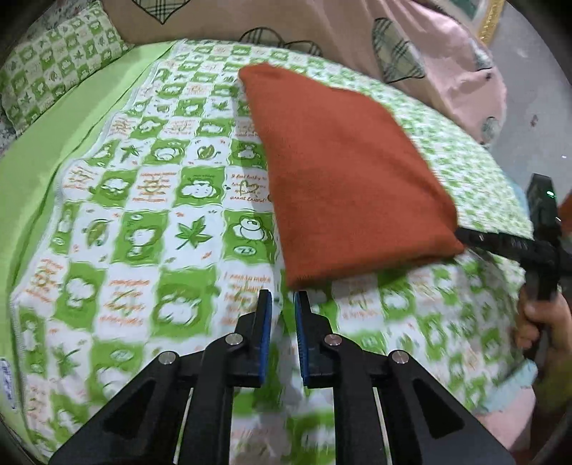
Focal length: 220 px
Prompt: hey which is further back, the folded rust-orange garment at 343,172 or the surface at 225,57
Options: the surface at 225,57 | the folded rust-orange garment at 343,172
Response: the surface at 225,57

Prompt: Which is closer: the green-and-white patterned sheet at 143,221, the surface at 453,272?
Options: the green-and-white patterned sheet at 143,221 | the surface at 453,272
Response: the green-and-white patterned sheet at 143,221

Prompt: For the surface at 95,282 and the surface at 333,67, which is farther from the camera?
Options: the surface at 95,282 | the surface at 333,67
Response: the surface at 333,67

